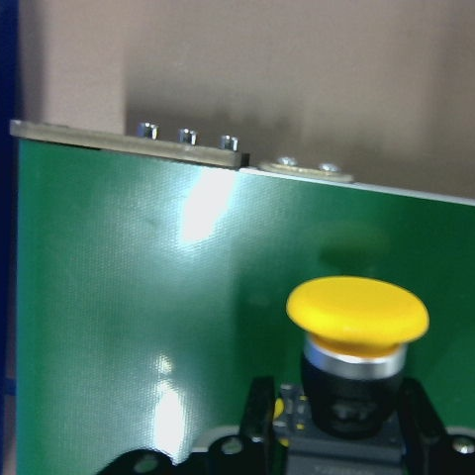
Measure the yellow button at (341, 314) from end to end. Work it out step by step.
True size ≈ 4.1 cm
Edge pixels: (287, 310), (427, 322)
Size in pixels = √((427 - 287)² + (322 - 310)²) = 141 px
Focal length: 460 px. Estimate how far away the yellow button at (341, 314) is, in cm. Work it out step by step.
Depth = focal length × true size / size in pixels = 460 × 4.1 / 141 = 13.4 cm
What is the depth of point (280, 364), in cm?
17.2
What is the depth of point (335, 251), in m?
0.163
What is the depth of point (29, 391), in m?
0.175
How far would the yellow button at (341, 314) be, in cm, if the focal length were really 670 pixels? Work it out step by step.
Depth = focal length × true size / size in pixels = 670 × 4.1 / 141 = 19.5 cm
